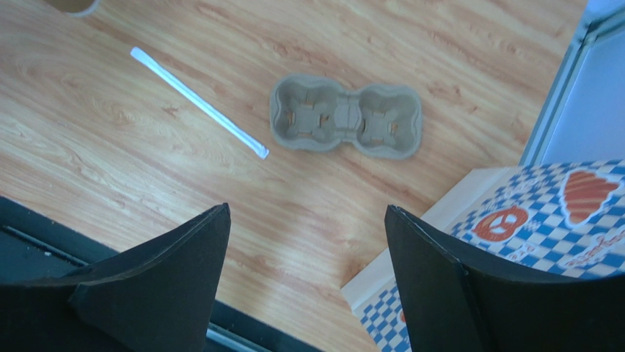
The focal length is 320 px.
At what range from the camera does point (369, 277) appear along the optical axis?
42.0 centimetres

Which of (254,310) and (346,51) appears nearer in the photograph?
(254,310)

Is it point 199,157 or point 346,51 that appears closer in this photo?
point 199,157

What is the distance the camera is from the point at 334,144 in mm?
426

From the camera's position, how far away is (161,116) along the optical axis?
44.4 cm

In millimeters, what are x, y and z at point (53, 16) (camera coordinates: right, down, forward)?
(-356, -220, 438)

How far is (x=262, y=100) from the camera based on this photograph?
46.2cm

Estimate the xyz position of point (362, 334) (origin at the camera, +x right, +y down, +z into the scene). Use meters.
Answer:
(0.078, 0.232, 0.454)

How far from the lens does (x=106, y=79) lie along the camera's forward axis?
439 millimetres

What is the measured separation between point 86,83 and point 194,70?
148 millimetres

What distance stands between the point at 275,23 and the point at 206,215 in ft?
1.386

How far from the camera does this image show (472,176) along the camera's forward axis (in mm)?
467

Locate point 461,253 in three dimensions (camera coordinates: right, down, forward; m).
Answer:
(0.042, 0.022, 0.086)

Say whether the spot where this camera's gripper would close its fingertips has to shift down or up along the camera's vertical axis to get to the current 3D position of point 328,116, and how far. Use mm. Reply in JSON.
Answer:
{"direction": "up", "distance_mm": 100}

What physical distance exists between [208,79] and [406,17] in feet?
1.051

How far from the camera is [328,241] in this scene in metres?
0.458

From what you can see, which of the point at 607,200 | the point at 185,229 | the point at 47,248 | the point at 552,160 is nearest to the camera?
the point at 185,229

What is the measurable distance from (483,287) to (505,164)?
1.682ft

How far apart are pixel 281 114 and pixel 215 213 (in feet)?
1.026

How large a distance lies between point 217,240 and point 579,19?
69.6 centimetres

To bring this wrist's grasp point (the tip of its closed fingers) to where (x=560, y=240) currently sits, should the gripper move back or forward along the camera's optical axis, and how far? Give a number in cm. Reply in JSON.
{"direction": "forward", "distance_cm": 10.9}

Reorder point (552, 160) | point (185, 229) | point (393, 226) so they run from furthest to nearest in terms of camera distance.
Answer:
point (552, 160) → point (393, 226) → point (185, 229)

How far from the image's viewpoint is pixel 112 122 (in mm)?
436

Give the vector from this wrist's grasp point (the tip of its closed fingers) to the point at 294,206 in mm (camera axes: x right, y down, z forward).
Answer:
(-20, 29, 306)

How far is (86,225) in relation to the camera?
0.423 m

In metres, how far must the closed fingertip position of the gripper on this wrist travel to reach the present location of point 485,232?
0.251

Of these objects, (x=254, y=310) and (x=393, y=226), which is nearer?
(x=393, y=226)
